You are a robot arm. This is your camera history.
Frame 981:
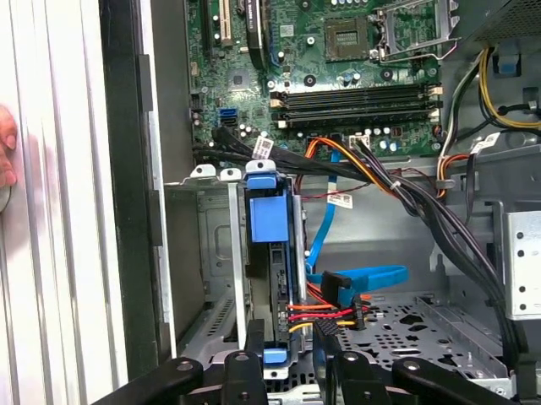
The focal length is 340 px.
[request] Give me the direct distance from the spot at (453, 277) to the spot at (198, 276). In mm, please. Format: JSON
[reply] {"estimate_mm": 252}
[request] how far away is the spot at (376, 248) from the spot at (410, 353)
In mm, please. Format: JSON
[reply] {"estimate_mm": 127}
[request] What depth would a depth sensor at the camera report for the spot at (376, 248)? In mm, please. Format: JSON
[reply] {"estimate_mm": 350}
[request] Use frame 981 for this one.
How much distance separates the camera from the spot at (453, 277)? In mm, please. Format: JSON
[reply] {"estimate_mm": 330}
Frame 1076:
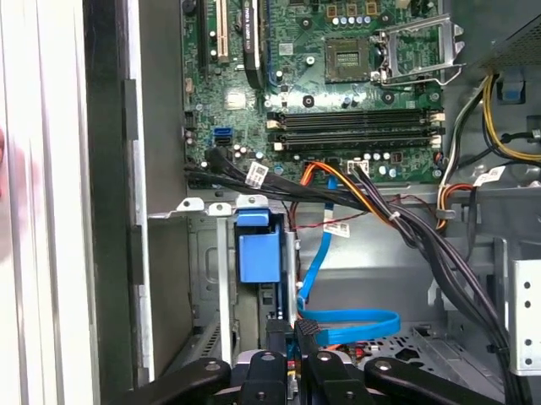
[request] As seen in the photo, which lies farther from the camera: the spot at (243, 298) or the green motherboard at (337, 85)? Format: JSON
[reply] {"estimate": "green motherboard at (337, 85)"}
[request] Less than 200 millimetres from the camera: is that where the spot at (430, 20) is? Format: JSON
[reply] {"estimate": false}
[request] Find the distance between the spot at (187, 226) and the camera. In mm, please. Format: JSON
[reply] {"estimate_mm": 338}
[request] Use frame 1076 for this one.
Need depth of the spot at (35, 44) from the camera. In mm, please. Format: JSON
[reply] {"estimate_mm": 354}
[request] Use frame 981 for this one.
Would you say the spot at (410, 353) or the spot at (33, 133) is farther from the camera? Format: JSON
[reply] {"estimate": "spot at (33, 133)"}
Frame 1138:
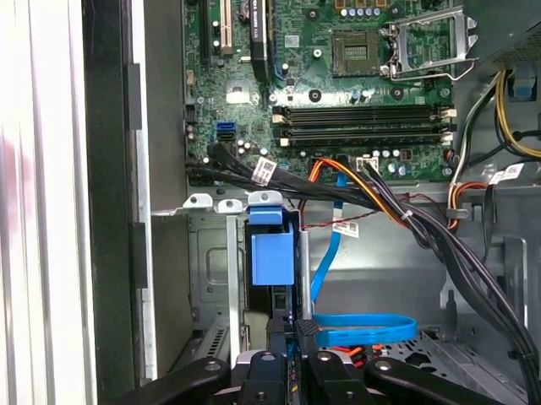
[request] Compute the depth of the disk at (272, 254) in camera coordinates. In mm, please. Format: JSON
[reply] {"estimate_mm": 170}
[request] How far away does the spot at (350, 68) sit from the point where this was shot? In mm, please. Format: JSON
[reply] {"estimate_mm": 306}
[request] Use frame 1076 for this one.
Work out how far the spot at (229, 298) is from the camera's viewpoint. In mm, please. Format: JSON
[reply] {"estimate_mm": 191}
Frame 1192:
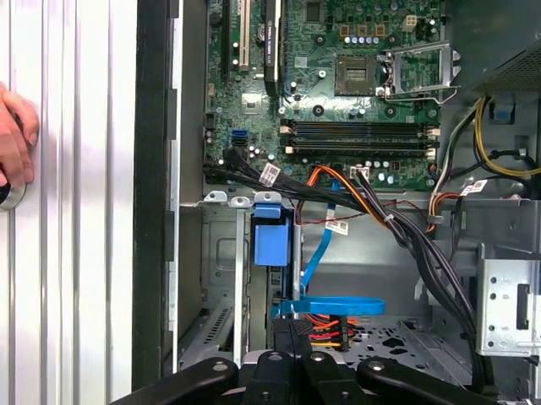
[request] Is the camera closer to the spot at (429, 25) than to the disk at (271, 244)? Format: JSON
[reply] {"estimate": false}
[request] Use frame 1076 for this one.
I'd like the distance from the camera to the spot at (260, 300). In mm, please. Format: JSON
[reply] {"estimate_mm": 189}
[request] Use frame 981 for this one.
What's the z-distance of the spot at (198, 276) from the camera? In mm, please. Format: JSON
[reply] {"estimate_mm": 330}
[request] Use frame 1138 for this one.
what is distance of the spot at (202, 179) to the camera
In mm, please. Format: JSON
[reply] {"estimate_mm": 304}
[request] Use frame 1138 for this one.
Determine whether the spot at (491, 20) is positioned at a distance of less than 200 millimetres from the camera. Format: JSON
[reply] {"estimate": false}
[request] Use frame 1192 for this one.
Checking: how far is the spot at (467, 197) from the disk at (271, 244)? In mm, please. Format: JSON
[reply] {"estimate_mm": 182}
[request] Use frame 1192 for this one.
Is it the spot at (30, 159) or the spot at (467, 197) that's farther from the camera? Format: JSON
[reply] {"estimate": "spot at (30, 159)"}
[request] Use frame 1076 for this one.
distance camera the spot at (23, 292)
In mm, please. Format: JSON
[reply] {"estimate_mm": 359}
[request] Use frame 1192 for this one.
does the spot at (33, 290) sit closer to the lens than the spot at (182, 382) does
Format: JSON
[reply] {"estimate": false}
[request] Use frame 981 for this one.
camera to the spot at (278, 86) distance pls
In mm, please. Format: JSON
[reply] {"estimate_mm": 334}
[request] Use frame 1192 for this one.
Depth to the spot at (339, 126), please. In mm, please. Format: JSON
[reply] {"estimate_mm": 347}
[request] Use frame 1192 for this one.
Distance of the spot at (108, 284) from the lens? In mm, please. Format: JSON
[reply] {"estimate_mm": 390}
